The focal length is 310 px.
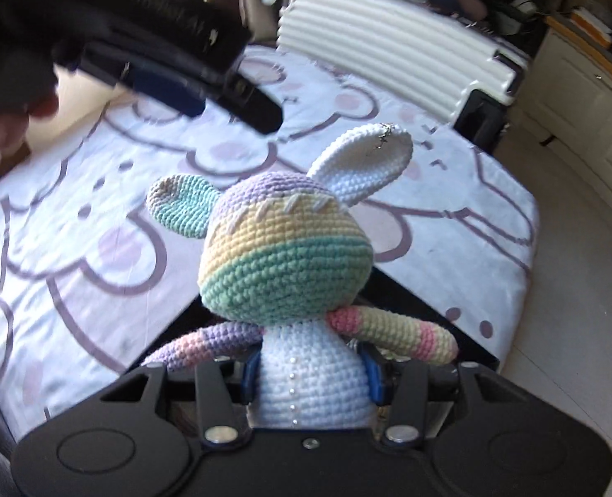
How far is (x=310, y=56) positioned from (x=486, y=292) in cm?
52.8

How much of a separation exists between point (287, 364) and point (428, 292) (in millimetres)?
216

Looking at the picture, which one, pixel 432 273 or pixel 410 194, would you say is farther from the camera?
pixel 410 194

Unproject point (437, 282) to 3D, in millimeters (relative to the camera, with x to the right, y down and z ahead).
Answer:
(130, 32, 286)

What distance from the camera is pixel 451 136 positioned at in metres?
0.43

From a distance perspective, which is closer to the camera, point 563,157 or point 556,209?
point 556,209

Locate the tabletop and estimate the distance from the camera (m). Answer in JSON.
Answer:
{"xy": [80, 239], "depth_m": 0.270}

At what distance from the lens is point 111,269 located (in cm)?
25.6

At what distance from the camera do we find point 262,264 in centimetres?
10.7

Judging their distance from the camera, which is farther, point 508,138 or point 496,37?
point 508,138

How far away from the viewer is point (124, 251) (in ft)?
0.88

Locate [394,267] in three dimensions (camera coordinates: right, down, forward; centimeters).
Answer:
(8.5, 1.8, 28.9)

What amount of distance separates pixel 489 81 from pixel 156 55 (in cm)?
46.7

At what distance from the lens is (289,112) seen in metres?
0.42

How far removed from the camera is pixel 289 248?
10.7cm

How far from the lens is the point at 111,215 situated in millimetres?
289

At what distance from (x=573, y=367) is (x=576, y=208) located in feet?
1.96

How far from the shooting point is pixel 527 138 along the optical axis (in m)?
0.89

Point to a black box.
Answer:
[415,310]

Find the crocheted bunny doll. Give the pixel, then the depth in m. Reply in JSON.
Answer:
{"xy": [285, 272], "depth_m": 0.106}
